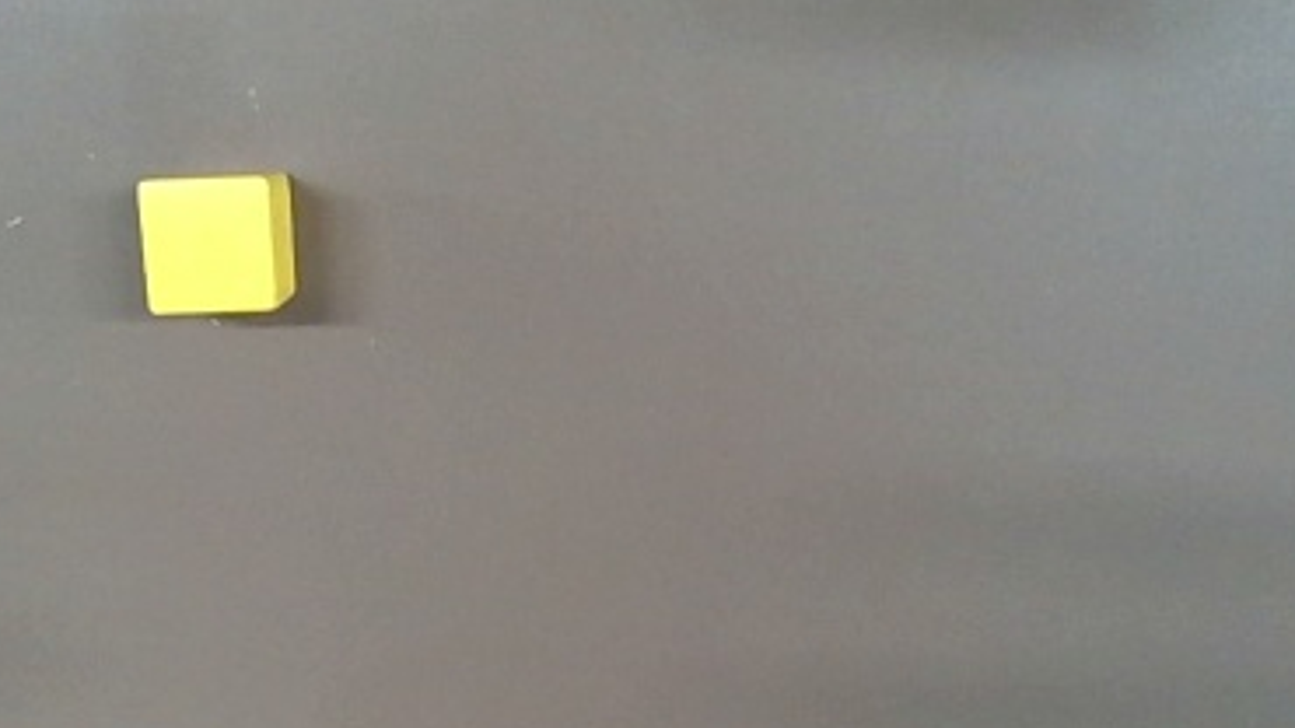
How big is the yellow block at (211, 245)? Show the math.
Actual size ≈ 5.5 cm
Edges: (144, 249), (291, 241)
Size in the image = sqrt((291 - 144)^2 + (249 - 241)^2) = 147 px
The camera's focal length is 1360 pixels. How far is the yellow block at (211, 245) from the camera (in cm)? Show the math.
Depth = focal length * actual size / size in the image = 1360 * 5.5 / 147 = 50.9 cm
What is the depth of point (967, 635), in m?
0.580
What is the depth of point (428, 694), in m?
0.602
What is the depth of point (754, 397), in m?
0.558
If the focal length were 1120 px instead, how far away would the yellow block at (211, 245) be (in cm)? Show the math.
Depth = focal length * actual size / size in the image = 1120 * 5.5 / 147 = 41.9 cm
